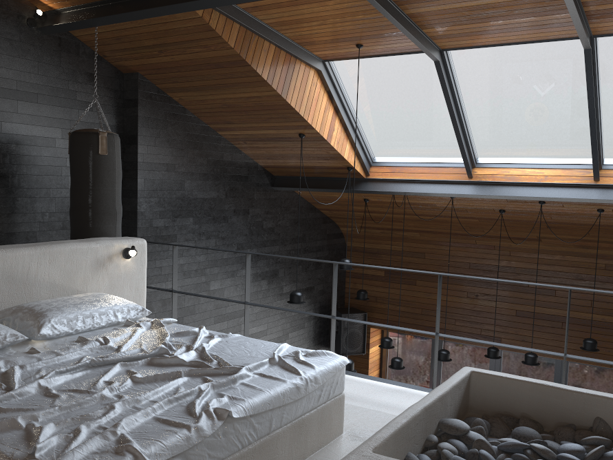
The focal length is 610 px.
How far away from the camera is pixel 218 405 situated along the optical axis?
2.51 meters

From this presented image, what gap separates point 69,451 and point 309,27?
449 cm

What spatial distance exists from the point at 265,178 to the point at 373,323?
365 centimetres

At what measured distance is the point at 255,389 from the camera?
273 centimetres

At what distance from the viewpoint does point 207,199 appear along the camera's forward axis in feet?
23.7

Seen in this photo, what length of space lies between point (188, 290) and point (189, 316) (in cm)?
31

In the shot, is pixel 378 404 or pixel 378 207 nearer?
pixel 378 404

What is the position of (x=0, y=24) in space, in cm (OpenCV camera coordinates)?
(-256, -171, 513)

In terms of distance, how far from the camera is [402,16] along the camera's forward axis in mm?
5072

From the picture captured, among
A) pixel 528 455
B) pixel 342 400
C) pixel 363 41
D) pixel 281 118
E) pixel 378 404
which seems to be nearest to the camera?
pixel 528 455

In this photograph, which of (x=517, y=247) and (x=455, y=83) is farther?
(x=517, y=247)

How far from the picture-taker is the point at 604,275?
8.24 m

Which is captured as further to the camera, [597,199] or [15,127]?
[597,199]

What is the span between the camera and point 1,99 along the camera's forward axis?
5167 mm

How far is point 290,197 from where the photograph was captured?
8727 mm

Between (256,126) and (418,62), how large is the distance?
6.20 feet

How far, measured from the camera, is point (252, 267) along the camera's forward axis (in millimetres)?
8070

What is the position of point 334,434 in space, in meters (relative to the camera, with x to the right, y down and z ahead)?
(0.15, 1.09, 3.23)

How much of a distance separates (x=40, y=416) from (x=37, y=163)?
3.74m

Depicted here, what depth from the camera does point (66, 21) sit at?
17.4ft

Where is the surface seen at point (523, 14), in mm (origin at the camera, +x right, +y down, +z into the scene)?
(1712, -1697, 4861)

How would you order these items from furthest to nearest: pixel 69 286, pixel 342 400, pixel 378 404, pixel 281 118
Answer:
pixel 281 118 → pixel 378 404 → pixel 69 286 → pixel 342 400

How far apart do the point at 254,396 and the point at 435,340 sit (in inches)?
95.3
